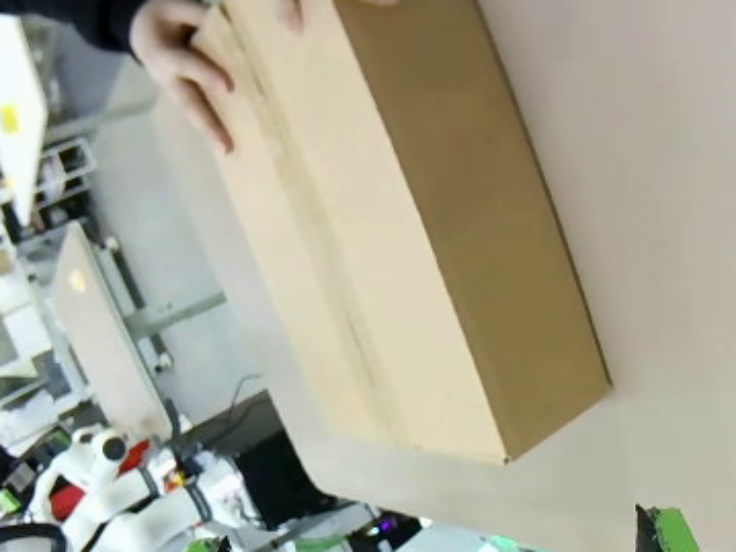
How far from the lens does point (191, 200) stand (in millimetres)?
1042

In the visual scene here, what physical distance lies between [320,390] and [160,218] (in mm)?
3290

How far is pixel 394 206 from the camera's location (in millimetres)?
433

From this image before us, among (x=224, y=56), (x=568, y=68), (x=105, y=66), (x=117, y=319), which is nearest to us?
(x=568, y=68)

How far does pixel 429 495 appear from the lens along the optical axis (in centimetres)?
77.4

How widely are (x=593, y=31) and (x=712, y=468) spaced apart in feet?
0.909

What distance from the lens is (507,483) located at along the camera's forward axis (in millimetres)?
639

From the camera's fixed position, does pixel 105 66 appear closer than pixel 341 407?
No

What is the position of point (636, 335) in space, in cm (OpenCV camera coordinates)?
(16.9, 3.5, 44.9)

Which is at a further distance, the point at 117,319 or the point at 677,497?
the point at 117,319

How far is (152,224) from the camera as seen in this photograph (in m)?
3.892

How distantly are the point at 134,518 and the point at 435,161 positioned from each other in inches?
64.95

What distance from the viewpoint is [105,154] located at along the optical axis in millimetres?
4191

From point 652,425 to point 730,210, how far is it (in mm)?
170

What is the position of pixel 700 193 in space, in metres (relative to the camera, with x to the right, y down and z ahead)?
(0.176, -0.048, 0.373)

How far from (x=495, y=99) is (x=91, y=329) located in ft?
5.989

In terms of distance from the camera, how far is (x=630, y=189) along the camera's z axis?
414 mm

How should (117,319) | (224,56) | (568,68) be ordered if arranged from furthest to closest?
(117,319) > (224,56) > (568,68)

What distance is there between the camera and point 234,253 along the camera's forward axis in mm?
970

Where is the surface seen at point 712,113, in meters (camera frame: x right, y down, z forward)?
(0.173, -0.087, 0.349)

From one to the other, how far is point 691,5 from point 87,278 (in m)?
1.777

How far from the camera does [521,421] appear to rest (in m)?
0.440

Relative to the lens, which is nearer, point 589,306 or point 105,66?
point 589,306
